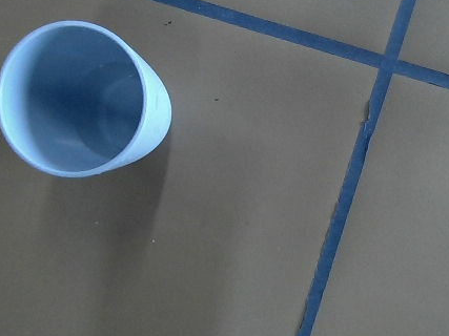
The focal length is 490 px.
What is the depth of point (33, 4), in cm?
35.1
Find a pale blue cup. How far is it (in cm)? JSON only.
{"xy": [84, 109], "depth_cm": 33.0}
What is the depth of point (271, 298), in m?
0.348
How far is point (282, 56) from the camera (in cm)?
34.7
